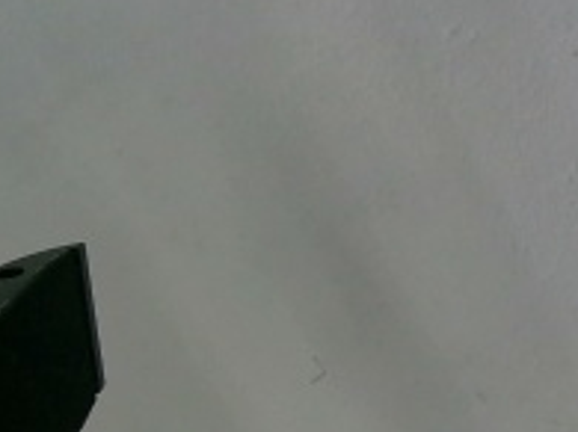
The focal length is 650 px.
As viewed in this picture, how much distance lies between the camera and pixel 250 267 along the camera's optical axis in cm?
19.8

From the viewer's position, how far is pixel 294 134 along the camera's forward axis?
0.193 m

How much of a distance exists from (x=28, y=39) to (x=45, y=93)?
0.051 feet

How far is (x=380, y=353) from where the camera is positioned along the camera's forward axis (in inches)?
7.94

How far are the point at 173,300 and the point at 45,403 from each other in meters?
0.114

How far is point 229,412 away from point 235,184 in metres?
0.072

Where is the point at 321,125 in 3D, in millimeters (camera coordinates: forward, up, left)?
(193, 27, -10)

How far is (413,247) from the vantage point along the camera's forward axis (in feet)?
0.647

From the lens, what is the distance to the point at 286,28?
190mm

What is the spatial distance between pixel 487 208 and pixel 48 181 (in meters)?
0.132

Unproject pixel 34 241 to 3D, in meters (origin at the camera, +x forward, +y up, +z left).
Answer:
(0.198, -0.008, 0.076)

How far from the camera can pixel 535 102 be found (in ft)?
0.629

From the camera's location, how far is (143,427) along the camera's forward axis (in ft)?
0.672

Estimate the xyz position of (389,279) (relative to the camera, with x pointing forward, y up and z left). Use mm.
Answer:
(199, -20, -31)

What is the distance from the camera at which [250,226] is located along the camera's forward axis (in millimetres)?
197

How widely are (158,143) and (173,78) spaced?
20 millimetres

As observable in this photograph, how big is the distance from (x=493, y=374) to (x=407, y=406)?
0.097 feet

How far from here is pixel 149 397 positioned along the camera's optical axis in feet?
0.668
